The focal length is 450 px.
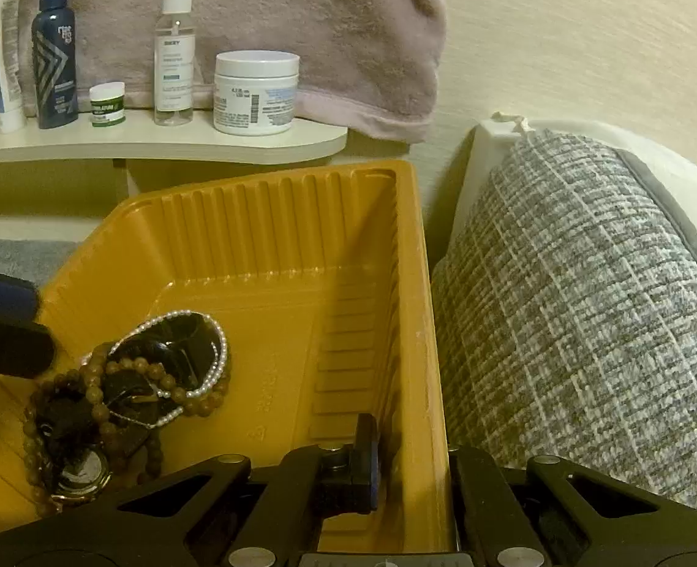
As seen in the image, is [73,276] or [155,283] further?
[155,283]

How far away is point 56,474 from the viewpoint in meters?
0.150

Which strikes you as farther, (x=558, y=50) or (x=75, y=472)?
(x=558, y=50)

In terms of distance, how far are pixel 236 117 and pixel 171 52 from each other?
7.8cm

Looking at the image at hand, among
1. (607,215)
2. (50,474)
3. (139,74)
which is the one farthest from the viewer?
(139,74)

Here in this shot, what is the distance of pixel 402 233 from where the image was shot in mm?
202

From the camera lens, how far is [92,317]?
0.241 metres

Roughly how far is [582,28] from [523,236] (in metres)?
0.268

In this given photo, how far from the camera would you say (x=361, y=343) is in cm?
24.2

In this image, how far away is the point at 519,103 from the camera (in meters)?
0.386

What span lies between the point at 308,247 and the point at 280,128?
0.093 meters

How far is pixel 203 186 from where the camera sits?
0.977ft

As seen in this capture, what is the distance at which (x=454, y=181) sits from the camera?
0.437 m

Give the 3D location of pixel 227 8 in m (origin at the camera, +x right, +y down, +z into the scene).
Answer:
(-0.099, -0.217, 0.309)

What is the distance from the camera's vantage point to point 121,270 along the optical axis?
27.7 cm

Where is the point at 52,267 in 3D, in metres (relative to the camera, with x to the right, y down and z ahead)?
(-0.241, -0.017, 0.318)

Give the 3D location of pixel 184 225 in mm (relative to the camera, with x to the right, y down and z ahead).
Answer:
(-113, -41, 303)

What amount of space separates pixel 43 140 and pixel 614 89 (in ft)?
1.680

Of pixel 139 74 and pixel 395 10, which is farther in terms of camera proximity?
pixel 139 74

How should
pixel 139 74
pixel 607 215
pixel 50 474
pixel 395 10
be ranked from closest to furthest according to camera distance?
pixel 50 474 → pixel 607 215 → pixel 395 10 → pixel 139 74

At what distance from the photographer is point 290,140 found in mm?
311

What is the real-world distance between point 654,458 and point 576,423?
3.7 cm

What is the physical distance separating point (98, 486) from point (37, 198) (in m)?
0.384
